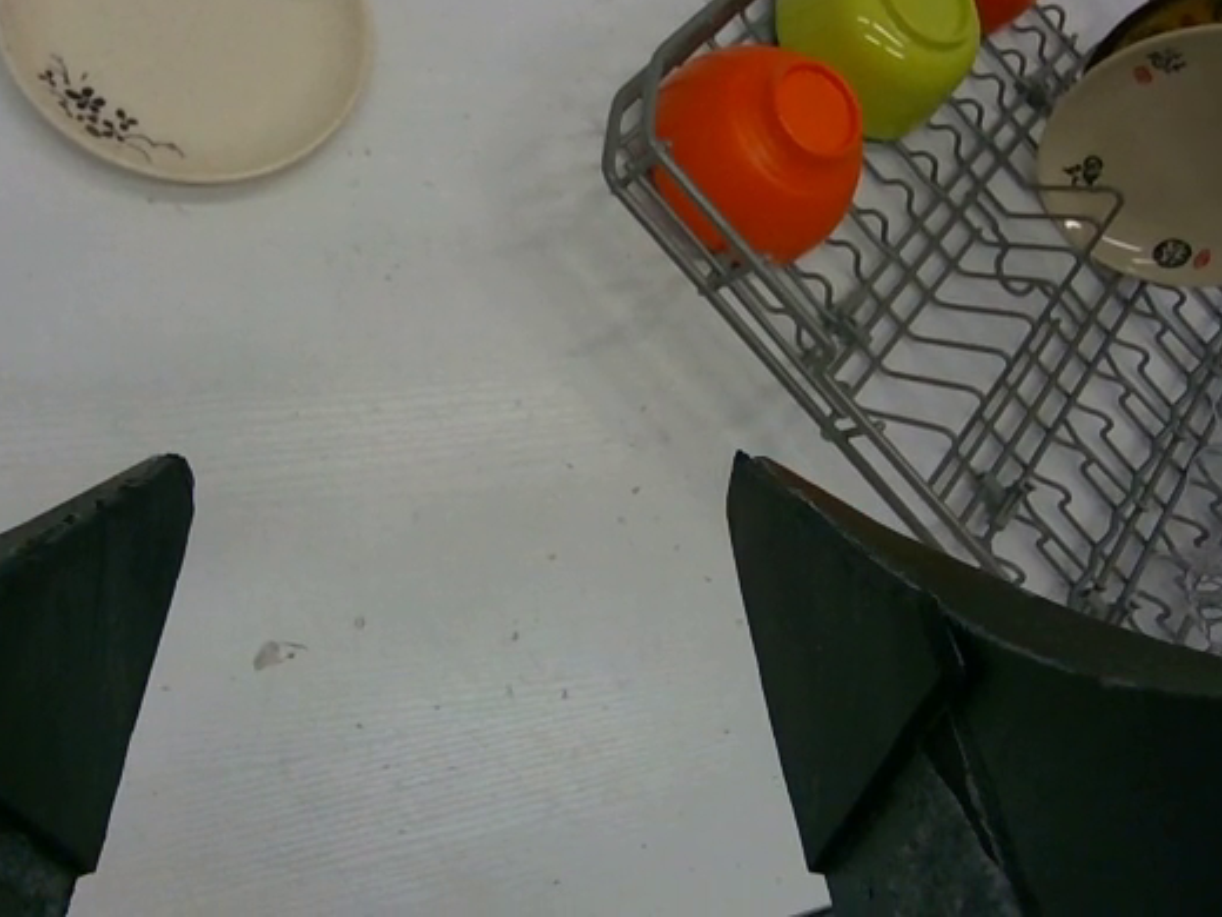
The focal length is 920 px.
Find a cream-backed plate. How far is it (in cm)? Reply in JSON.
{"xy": [182, 12], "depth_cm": 39.2}
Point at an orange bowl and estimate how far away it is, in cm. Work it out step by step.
Location: (760, 123)
Opposite edges: (705, 195), (835, 76)
Size in the image = √((835 - 705)² + (195 - 76)²) = 176 px
Actual size ≈ 8.1 cm
Distance = focal length × actual size / size in the image = 920 × 8.1 / 176 = 42.3 cm
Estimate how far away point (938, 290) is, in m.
0.50
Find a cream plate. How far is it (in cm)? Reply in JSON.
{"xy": [1140, 130], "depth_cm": 50.2}
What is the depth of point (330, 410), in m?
0.37
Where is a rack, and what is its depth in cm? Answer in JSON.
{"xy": [1032, 400], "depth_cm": 49.9}
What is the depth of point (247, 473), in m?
0.36
